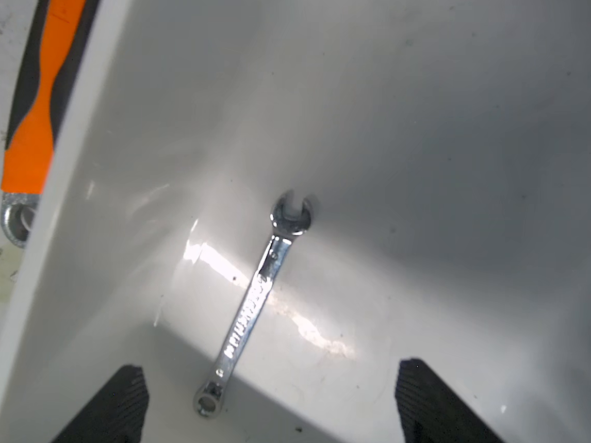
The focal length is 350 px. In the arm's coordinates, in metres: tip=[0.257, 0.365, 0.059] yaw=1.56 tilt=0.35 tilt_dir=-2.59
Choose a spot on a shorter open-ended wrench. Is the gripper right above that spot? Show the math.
Shorter open-ended wrench: pixel (290, 225)
Spot straight below the gripper: (280, 294)
Gap right in the picture ≈ 0.003 m
Gap up in the picture ≈ 0.027 m
Picture right, in the arm's axes = (cos(yaw), sin(yaw)) = (cos(1.56), sin(1.56)) = (0.011, 1.000)
Picture up, in the arm's axes = (-sin(yaw), cos(yaw)) = (-1.000, 0.011)
Move = gap right · picture right + gap up · picture up = 0.003 · (0.011, 1.000) + 0.027 · (-1.000, 0.011) = (-0.027, 0.003) m
Goal = tip + move = (0.257, 0.365) + (-0.027, 0.003) = (0.230, 0.368) m
Distance to move = √((-0.027)² + 0.003²) = 0.027 m
Lined up (within 0.02 m)? 0.027 ≥ 0.02, so no
